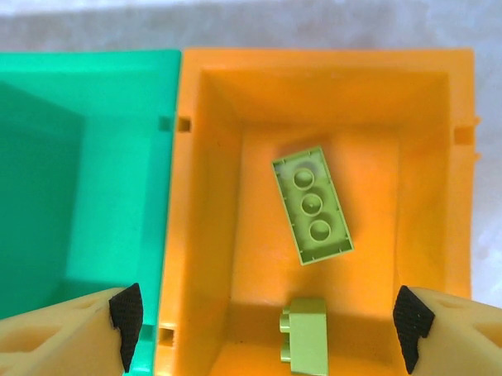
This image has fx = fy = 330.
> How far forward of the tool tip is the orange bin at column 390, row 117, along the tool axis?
Roughly 11.4 cm
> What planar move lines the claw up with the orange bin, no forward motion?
Right 7.2 cm, then up 2.4 cm
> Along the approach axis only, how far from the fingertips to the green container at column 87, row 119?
Roughly 16.3 cm
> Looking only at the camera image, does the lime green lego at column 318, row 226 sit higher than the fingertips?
Yes
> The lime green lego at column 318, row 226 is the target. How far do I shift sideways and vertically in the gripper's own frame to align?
Right 3.1 cm, then down 3.5 cm
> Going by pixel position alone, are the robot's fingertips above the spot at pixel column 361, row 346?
Yes
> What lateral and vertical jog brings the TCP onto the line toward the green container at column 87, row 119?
Left 12.9 cm, then up 1.1 cm
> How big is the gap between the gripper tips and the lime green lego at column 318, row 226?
Roughly 10.3 cm
